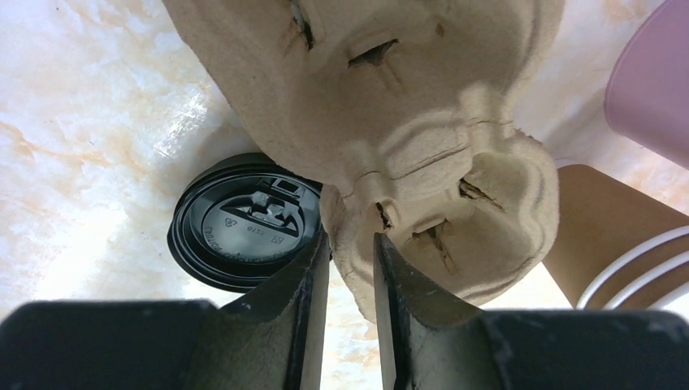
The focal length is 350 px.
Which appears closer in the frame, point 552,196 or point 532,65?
point 532,65

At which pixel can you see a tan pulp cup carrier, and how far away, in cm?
(390, 122), 12.8 cm

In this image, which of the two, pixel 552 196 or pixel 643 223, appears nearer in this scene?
pixel 552 196

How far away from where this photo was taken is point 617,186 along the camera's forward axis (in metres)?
0.215

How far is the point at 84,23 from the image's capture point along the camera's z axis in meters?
0.145

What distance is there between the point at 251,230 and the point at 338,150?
9.9cm

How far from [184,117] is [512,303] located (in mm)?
342

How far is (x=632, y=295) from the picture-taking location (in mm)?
168

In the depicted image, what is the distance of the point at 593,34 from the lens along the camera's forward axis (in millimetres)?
199

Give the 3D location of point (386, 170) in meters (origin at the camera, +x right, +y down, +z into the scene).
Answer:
(0.013, -0.009, 0.132)

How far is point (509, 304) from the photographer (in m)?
0.357

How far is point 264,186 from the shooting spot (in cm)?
18.9

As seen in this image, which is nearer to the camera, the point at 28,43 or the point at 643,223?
the point at 28,43

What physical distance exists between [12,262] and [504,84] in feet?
0.907

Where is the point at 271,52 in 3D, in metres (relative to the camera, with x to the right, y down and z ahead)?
(-0.025, -0.045, 0.109)

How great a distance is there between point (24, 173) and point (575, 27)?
30.3 centimetres

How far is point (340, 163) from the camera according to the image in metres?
0.131

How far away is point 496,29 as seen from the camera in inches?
4.83
